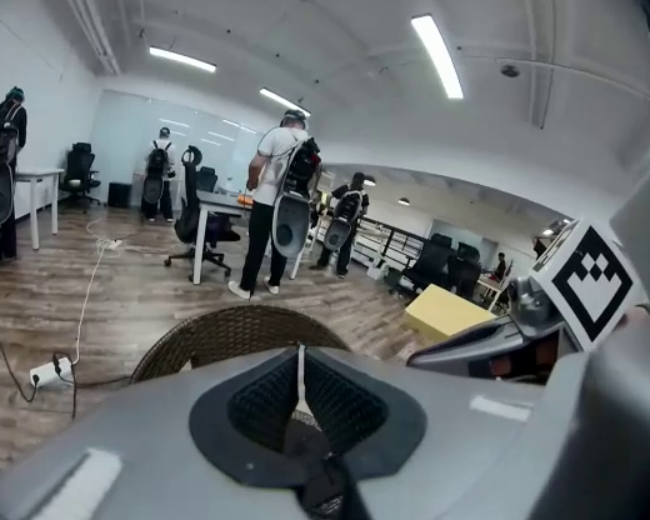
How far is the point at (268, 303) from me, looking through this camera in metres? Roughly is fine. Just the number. 1.6
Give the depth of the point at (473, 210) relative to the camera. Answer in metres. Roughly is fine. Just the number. 5.8
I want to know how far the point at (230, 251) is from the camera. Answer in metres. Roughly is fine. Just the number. 2.4
